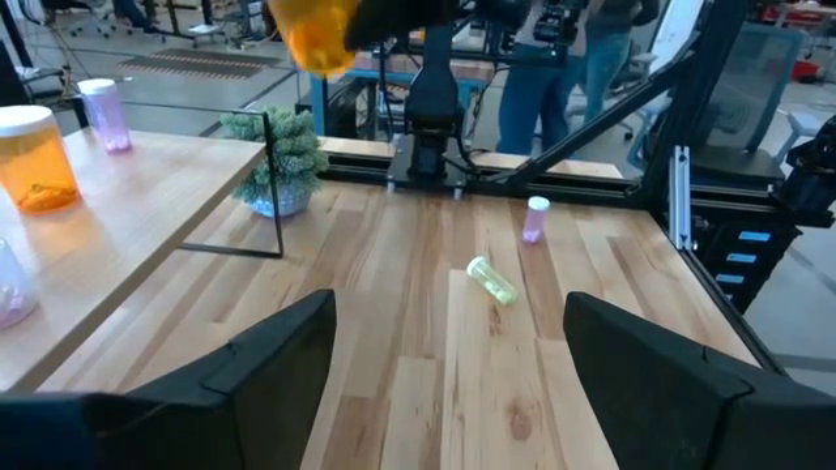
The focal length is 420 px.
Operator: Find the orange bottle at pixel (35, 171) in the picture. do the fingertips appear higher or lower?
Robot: lower
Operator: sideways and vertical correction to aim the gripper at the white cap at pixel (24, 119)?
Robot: left by 279 mm / up by 34 mm
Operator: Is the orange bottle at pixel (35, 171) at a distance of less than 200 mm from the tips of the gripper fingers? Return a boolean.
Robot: false
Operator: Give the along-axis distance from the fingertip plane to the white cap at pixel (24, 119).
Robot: 197 mm
